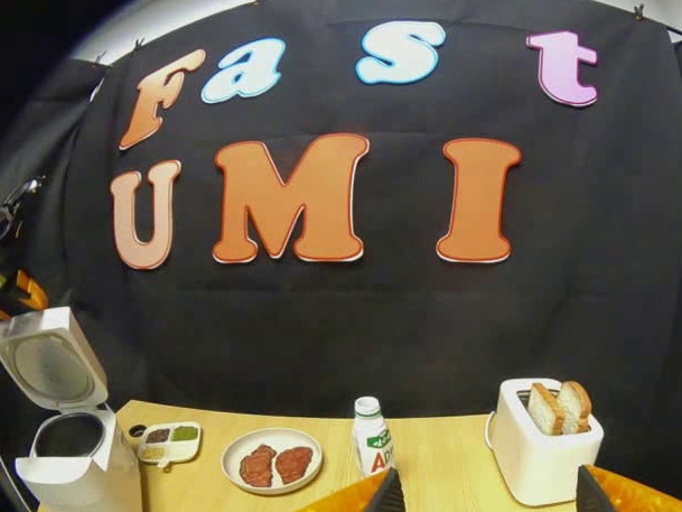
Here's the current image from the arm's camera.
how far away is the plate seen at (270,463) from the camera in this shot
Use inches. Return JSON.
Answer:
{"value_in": 22.1}
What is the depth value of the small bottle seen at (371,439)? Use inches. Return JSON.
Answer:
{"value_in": 16.6}
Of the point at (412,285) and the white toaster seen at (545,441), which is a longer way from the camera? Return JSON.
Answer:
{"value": "point at (412,285)"}
